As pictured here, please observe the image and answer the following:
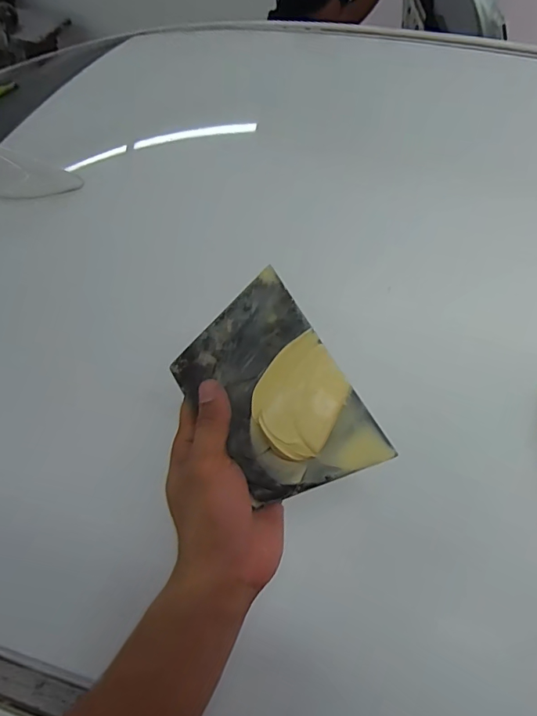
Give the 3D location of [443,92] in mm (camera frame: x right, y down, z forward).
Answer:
(298, -451, 777)

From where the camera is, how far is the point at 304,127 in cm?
84.1

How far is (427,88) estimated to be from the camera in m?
0.787

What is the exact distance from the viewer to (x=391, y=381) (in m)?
0.928

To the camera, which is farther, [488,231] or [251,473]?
[488,231]

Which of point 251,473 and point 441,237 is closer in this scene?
point 251,473

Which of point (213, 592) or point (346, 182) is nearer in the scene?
point (213, 592)

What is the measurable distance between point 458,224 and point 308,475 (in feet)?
2.421

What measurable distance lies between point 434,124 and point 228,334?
0.706 metres

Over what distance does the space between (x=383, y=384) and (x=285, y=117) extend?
54.2 cm

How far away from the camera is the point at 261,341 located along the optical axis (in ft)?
0.997

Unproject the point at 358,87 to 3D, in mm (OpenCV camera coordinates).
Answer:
(159, -480, 809)

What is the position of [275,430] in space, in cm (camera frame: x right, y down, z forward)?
(0.4, 4.5, 28.3)

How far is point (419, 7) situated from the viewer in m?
1.674

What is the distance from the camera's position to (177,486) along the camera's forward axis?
273 mm

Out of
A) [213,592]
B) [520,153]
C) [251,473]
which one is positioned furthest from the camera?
[520,153]

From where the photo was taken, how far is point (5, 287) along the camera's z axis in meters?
0.661

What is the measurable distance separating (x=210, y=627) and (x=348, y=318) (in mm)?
723

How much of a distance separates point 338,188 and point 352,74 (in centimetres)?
19.0

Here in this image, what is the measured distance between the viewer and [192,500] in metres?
0.261

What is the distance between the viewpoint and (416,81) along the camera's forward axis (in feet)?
2.561

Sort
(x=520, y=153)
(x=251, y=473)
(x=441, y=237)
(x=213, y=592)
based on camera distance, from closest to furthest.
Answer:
(x=213, y=592) < (x=251, y=473) < (x=520, y=153) < (x=441, y=237)

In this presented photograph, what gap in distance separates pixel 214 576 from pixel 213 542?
0.019m
